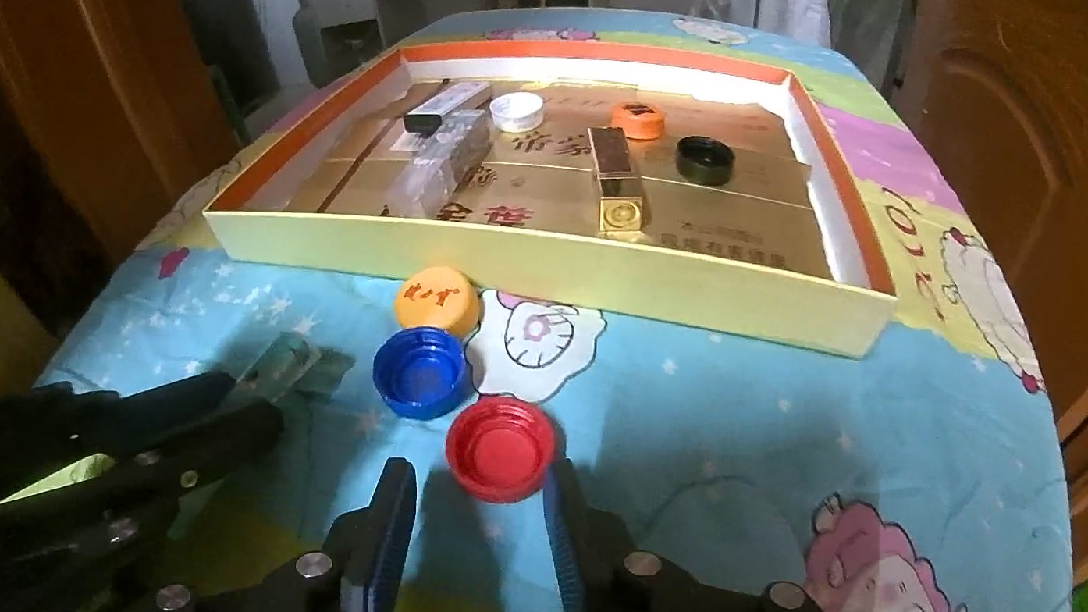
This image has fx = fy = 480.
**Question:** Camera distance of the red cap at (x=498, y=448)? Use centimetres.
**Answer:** 13.6 centimetres

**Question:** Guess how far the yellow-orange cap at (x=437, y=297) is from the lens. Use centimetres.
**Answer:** 16.8 centimetres

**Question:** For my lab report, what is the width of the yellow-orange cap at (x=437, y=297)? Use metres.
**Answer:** 0.031 metres

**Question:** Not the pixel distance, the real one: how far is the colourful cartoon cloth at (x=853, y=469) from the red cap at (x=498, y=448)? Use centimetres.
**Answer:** 11.5 centimetres

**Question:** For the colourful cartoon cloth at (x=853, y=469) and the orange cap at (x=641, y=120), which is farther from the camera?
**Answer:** the orange cap

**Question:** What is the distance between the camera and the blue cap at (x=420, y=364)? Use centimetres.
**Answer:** 16.3 centimetres

